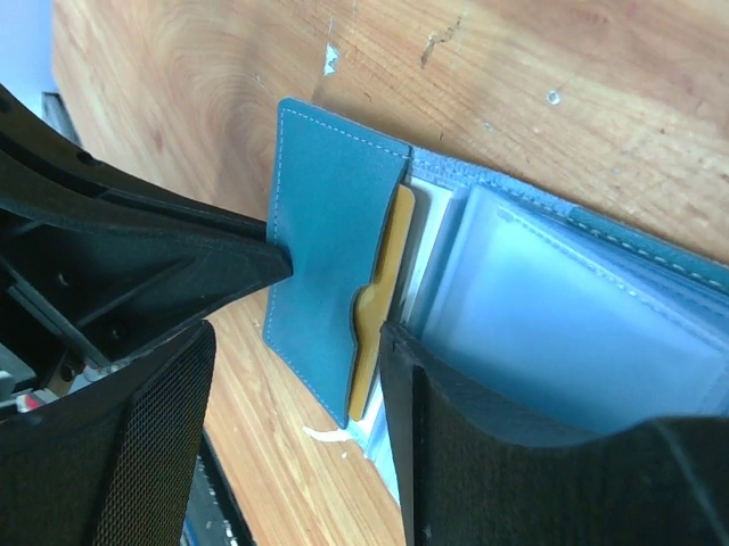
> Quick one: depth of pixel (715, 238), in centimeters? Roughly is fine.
9 cm
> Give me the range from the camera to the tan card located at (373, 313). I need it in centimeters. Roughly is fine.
15 cm
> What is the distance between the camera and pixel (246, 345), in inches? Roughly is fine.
9 in
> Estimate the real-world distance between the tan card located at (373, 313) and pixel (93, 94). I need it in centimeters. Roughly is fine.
38 cm
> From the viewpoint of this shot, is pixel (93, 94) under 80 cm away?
Yes
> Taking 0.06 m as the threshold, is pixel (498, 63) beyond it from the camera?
Yes
